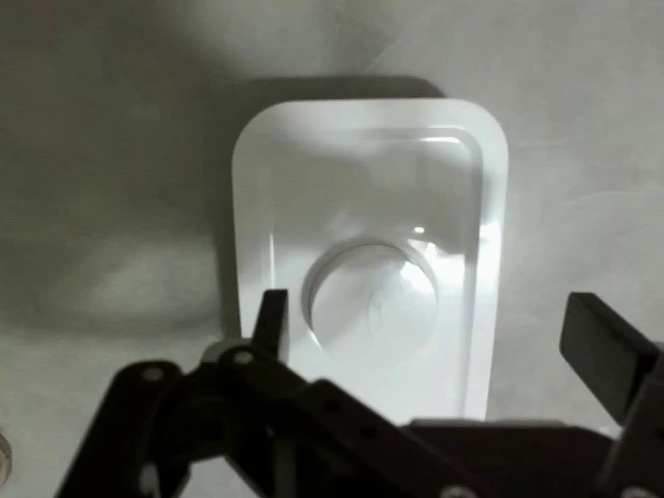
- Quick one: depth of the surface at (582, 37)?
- About 21.5 cm.
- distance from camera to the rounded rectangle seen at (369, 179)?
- About 21.8 cm.
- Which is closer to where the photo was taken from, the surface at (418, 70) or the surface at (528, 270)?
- The surface at (418, 70).
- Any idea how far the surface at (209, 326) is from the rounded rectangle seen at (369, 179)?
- About 10.1 cm.
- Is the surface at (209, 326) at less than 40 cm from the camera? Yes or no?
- Yes.
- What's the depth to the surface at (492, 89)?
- About 21.8 cm.
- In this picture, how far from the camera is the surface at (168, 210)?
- About 22.0 cm.
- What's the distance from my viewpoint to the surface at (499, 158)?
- About 20.9 cm.
